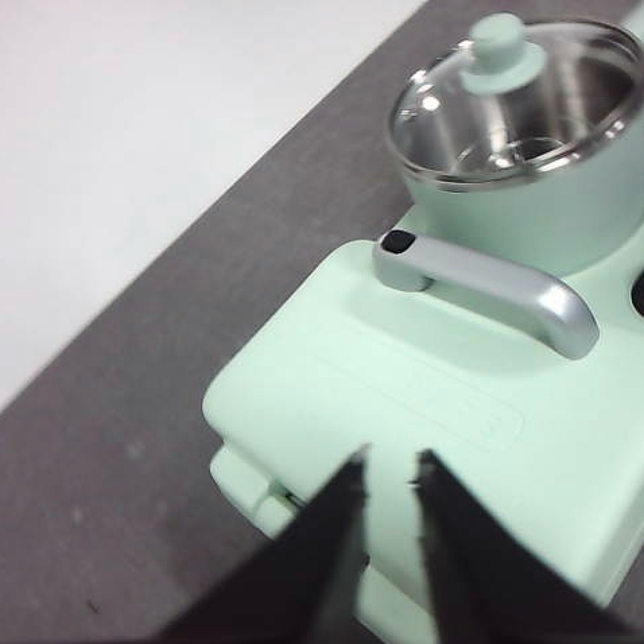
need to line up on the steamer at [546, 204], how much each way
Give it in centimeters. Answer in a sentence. 8.4 centimetres right and 1.4 centimetres up should do it.
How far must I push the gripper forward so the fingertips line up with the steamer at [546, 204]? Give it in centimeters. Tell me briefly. 23.7 centimetres.
